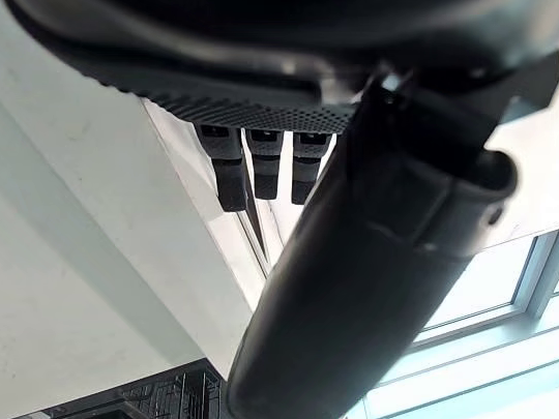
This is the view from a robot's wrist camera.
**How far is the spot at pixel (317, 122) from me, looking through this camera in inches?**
3.4

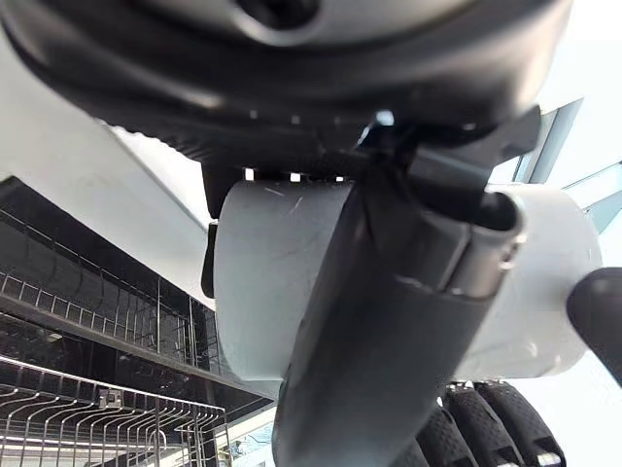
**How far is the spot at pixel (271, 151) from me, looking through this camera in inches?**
2.5

